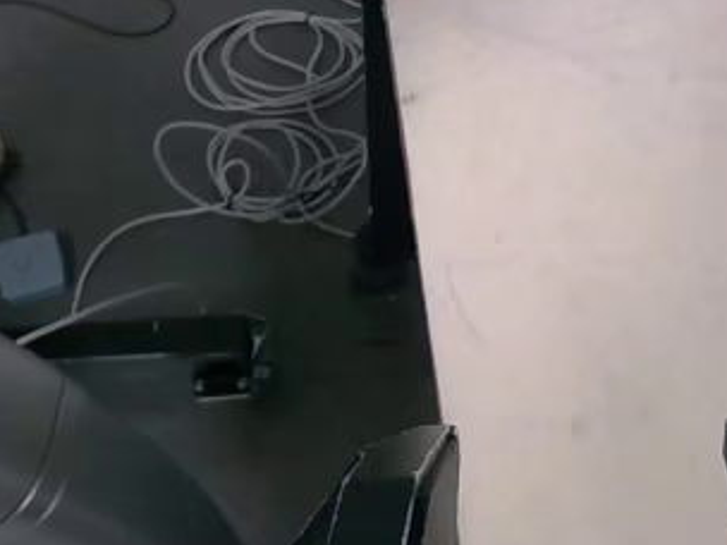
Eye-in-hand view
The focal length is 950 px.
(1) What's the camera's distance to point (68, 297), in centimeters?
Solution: 101.8 cm.
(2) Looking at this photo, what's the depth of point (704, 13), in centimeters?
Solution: 26.6 cm.
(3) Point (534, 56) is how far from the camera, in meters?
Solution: 0.257 m.
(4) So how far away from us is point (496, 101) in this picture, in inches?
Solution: 9.7 in.
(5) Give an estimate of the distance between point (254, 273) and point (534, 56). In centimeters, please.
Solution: 80.6 cm.
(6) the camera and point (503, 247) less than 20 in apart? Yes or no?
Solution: Yes.
